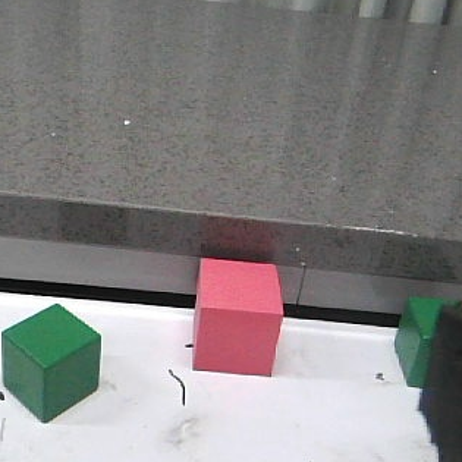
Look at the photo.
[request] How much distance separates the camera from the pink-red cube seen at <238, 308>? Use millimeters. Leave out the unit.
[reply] 505
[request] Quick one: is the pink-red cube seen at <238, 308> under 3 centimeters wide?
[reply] No
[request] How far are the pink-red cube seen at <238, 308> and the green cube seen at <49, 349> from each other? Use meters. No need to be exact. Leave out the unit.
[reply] 0.13
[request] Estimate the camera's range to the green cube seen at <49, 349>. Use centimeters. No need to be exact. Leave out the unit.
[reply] 47
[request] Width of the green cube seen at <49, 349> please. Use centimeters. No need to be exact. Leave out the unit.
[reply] 7
